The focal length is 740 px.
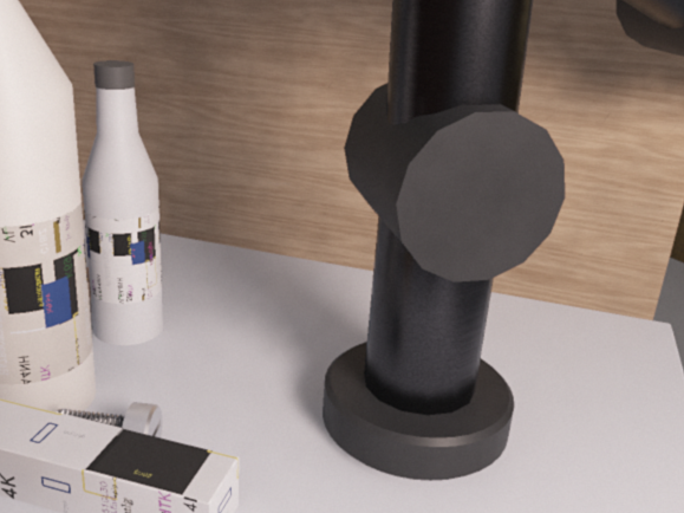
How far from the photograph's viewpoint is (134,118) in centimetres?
57.5

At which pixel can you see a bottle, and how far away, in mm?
(10, 196), 447 mm

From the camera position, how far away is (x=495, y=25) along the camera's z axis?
408 millimetres

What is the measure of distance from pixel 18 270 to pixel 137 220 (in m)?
0.14

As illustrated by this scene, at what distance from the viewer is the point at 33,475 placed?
1.448 feet

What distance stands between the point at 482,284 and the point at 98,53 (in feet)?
2.22

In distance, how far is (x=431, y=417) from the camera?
506 millimetres

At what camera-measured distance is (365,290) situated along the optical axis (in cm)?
75.7

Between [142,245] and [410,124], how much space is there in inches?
10.64

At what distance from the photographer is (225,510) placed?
0.44m

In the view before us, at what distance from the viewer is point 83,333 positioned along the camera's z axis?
1.715ft

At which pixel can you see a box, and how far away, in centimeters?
[82, 468], 42.9 centimeters

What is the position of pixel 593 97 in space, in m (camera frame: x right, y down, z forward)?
(0.271, -0.171, 0.808)

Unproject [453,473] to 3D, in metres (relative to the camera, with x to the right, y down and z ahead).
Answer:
(0.074, 0.144, 0.496)

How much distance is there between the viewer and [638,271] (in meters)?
0.87
